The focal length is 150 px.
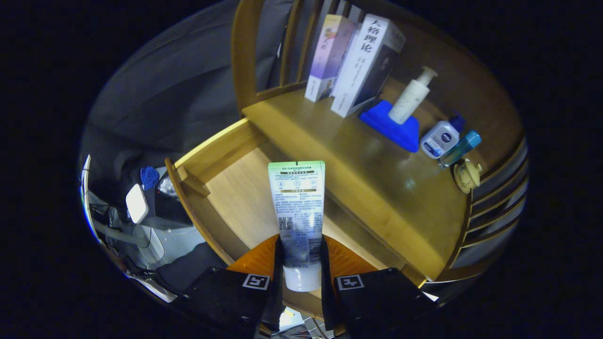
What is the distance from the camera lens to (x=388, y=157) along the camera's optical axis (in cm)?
24.2

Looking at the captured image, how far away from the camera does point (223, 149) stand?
0.273m

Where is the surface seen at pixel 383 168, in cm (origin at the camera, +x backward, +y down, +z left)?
(-22.7, -1.3, -12.7)

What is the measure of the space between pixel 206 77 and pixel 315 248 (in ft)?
2.968

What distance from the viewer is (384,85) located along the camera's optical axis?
11.83 inches

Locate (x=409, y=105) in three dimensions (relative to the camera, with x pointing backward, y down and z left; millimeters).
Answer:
(-232, -167, -214)

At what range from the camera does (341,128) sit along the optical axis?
261mm

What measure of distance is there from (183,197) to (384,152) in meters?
0.340

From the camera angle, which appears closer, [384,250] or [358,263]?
[358,263]

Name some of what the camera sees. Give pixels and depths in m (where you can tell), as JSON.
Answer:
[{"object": "squeeze tube", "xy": [297, 212], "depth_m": 0.116}, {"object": "white pump bottle", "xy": [412, 96], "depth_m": 0.212}, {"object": "pulled-out wooden drawer", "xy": [235, 188], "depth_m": 0.297}, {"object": "teal bottle", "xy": [462, 147]}, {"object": "small yellow pot", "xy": [467, 175]}]

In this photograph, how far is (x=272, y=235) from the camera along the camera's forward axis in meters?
0.263

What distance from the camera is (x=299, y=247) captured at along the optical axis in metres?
0.121

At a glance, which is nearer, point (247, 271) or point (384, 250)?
point (247, 271)

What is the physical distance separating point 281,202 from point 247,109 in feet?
0.796

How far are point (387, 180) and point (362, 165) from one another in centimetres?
4.8

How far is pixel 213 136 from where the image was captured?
24.4cm

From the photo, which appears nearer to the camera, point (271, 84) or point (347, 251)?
point (347, 251)

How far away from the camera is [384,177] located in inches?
8.61
